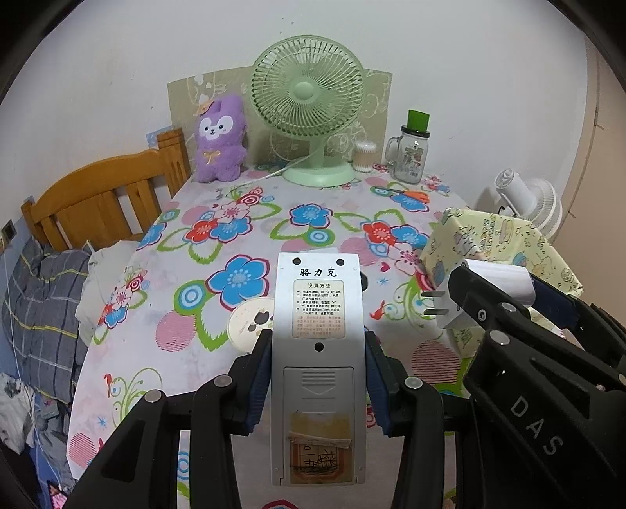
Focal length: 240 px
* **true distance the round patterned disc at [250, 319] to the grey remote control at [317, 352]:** 161mm
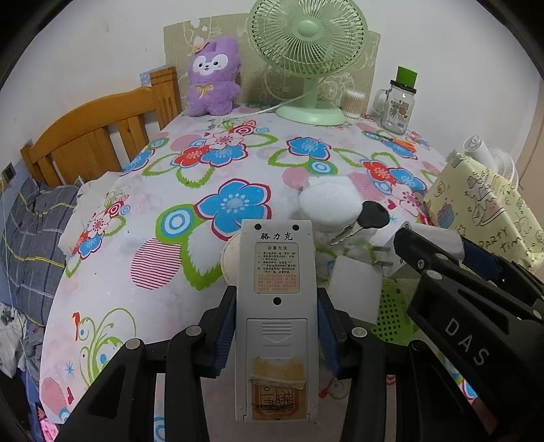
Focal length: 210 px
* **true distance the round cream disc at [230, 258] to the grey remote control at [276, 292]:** 77mm
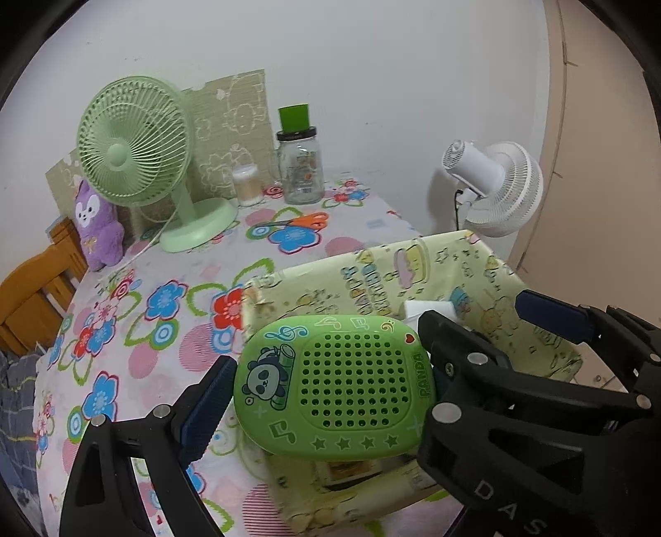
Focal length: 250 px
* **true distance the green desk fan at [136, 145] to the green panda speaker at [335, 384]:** 366mm
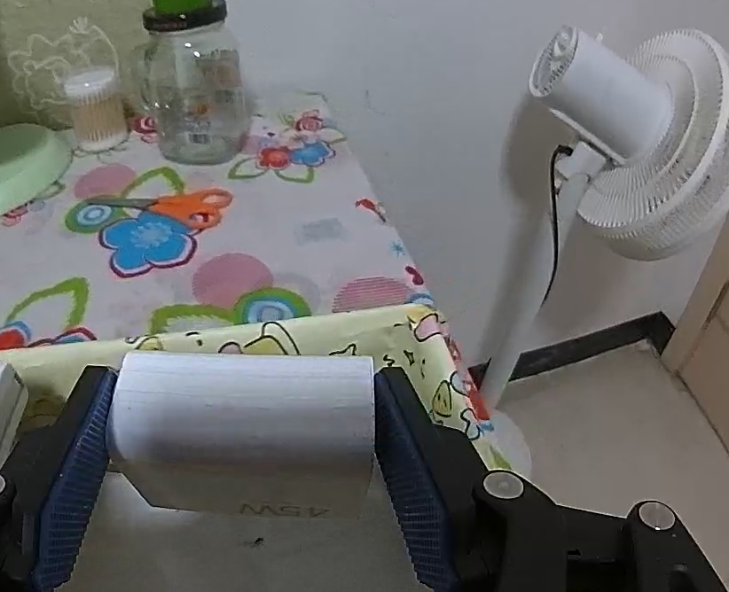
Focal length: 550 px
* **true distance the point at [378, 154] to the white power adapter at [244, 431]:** 617mm
